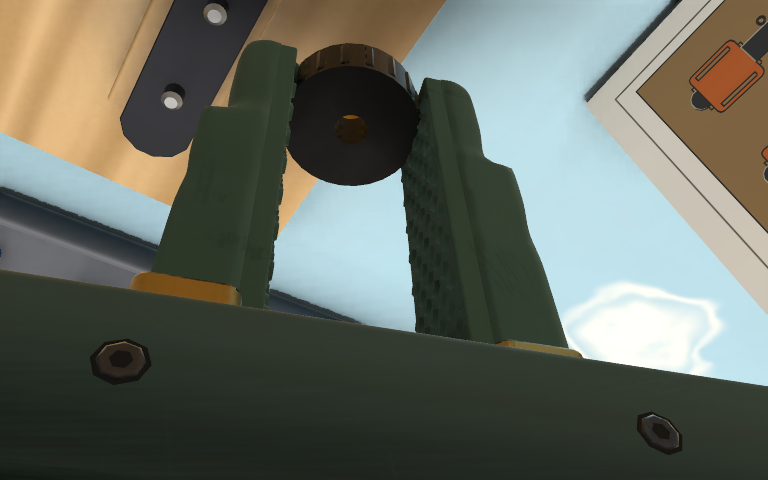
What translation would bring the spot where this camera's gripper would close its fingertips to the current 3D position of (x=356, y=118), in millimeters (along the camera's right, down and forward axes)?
(1, 3, 2)

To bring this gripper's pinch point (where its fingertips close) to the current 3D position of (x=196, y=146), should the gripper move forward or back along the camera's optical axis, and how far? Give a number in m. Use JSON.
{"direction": "back", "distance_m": 0.044}

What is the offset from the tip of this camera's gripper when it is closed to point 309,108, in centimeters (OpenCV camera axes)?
(-0.8, 0.3, -1.1)

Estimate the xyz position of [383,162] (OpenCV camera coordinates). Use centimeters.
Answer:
(0.0, -1.6, 14.7)

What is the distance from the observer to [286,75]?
0.428ft

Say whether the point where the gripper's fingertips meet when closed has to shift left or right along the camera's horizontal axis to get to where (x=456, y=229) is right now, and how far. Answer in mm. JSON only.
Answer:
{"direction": "right", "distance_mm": 18}

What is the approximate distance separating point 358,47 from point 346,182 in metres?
0.028

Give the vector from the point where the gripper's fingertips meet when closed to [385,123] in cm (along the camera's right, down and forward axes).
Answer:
(0.7, 0.6, -0.8)

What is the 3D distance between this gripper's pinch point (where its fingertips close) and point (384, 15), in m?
0.072

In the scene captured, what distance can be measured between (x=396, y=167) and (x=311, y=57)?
28 mm

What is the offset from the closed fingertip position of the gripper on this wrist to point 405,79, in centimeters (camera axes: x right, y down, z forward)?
(1.1, -0.3, -0.9)

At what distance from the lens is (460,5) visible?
22.7 centimetres

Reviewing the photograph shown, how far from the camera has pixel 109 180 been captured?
26.6cm

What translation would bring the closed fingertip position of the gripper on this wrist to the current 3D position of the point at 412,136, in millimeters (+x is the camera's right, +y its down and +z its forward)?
(13, 8, -6)

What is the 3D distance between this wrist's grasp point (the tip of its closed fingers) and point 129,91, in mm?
91

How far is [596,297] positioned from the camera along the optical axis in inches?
12.46

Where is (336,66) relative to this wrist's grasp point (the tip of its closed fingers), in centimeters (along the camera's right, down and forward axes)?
(-0.2, -0.4, -1.6)

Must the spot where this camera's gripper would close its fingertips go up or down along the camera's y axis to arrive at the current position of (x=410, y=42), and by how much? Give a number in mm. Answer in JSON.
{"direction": "up", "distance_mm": 32}

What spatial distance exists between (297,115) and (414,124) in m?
0.024

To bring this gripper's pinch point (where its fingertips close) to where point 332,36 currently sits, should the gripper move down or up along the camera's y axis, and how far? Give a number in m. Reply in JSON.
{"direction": "up", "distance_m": 0.033}
